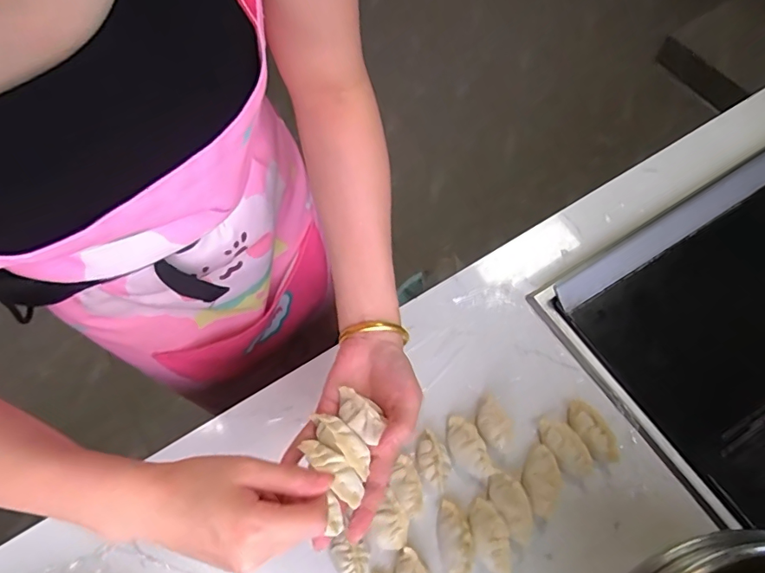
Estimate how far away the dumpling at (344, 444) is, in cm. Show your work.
Edges: (312, 417), (370, 469)
Physical size ≈ 5.9 cm
Apparent size = √((370 - 312)² + (469 - 417)²) = 78 px
Focal length ≈ 480 px
Distance = focal length × physical size / apparent size = 480 × 5.9 / 78 = 36.3 cm
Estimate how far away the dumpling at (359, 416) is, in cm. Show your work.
Edges: (339, 392), (382, 435)
Physical size ≈ 4.8 cm
Apparent size = √((382 - 339)² + (435 - 392)²) = 61 px
Distance = focal length × physical size / apparent size = 480 × 4.8 / 61 = 37.8 cm
